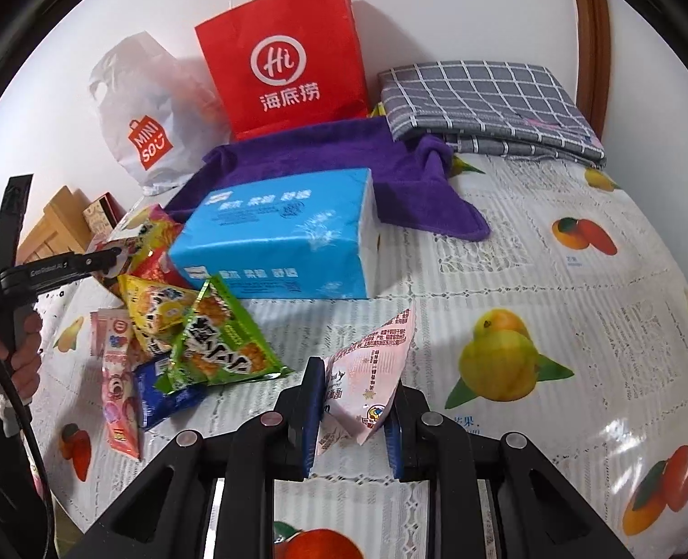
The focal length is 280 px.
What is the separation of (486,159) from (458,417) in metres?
0.309

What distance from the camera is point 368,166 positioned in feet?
1.046

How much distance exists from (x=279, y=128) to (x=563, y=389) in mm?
479

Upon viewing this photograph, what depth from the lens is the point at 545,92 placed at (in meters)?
0.303

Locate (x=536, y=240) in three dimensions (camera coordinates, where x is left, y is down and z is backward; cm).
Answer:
(-16.6, -3.6, -19.9)

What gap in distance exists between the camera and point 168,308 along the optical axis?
5.93 inches

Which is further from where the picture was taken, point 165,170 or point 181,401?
point 165,170

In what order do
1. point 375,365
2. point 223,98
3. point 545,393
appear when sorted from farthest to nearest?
1. point 223,98
2. point 545,393
3. point 375,365

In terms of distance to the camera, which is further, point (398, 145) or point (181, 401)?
point (398, 145)

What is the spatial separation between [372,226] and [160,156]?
43.8 cm

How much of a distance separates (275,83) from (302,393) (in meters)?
0.427

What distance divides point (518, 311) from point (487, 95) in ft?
1.234

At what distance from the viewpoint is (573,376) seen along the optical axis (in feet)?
0.399

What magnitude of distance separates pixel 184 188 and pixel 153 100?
18.8cm

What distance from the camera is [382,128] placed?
1.164 feet

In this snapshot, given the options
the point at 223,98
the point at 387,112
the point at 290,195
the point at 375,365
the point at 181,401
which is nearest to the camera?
the point at 375,365

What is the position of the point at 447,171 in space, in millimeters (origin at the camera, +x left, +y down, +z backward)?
(-109, -116, -268)

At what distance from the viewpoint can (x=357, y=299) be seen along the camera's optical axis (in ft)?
0.640

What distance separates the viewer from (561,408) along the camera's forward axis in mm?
112

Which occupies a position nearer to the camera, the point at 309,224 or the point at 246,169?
the point at 309,224

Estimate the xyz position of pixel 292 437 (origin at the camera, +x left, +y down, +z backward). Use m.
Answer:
(0.015, 0.045, -0.069)

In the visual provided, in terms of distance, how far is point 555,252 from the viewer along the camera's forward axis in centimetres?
18.6

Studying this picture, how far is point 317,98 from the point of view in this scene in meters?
0.353
